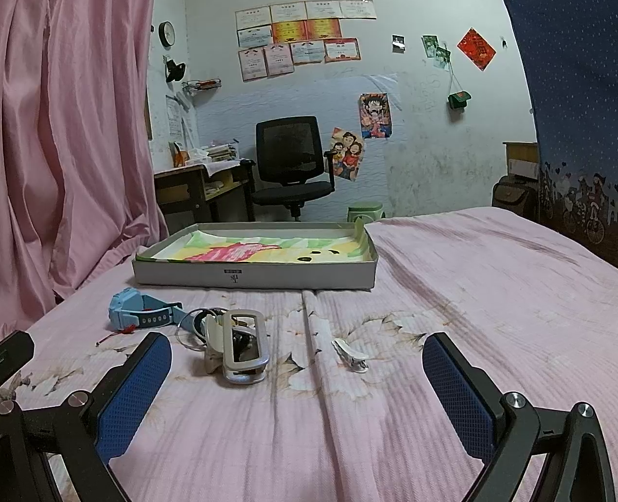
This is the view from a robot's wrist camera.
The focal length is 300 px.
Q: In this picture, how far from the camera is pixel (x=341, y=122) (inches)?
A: 82.0 inches
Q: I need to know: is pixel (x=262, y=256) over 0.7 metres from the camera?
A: no
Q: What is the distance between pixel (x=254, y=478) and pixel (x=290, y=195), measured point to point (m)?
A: 1.641 metres
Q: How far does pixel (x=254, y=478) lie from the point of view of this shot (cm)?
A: 12.2 centimetres
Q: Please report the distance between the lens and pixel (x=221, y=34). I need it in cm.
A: 183.4 centimetres
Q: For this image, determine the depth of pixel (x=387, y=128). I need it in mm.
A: 2094 millimetres
